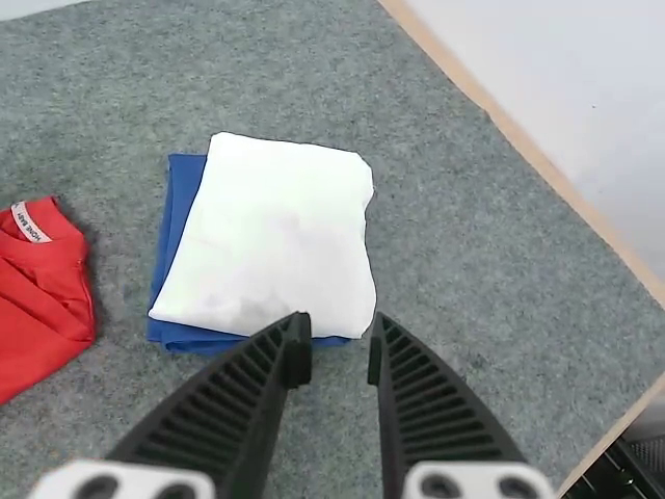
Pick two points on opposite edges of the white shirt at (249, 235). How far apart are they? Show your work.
Real size ≈ 11.9 cm
Edges: (185, 227), (366, 252)
Size in the image = √((366 − 185)² + (252 − 227)²) = 183 px
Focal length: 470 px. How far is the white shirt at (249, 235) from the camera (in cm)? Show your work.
Depth = focal length × real size / size in the image = 470 × 11.9 / 183 = 30.6 cm
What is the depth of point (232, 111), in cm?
37.6
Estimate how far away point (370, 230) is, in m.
0.363
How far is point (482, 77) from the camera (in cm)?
43.8
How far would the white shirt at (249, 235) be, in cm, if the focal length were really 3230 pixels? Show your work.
Depth = focal length × real size / size in the image = 3230 × 11.9 / 183 = 210.0 cm
